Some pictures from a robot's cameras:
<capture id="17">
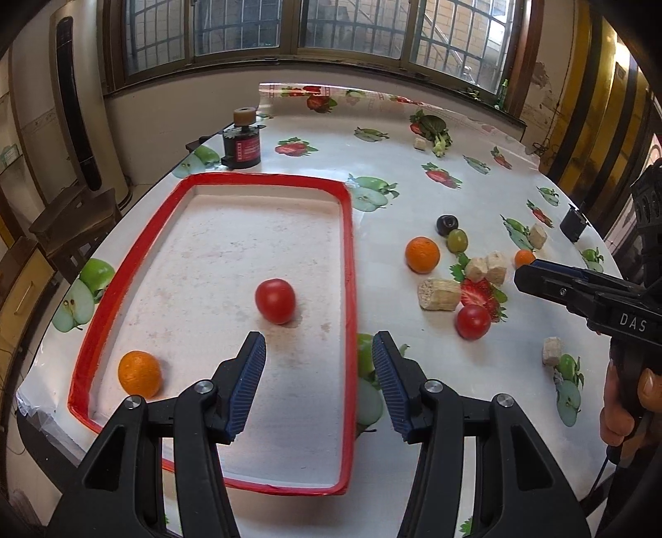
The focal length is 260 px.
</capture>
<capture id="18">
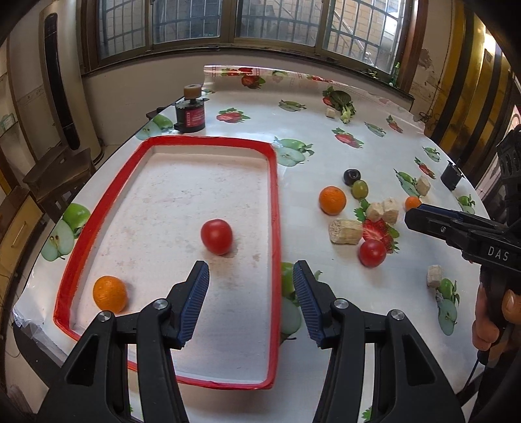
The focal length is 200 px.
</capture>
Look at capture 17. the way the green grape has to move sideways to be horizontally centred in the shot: left.
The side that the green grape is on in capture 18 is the right.
